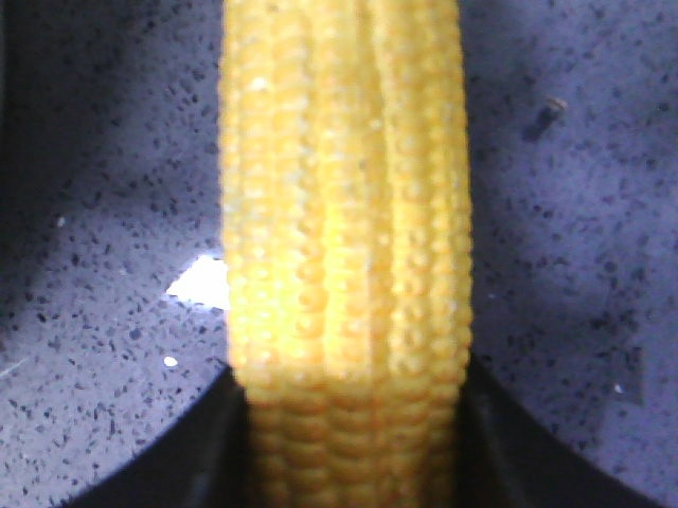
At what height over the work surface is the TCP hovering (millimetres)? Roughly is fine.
18 mm

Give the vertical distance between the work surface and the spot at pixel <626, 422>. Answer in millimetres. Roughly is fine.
0 mm

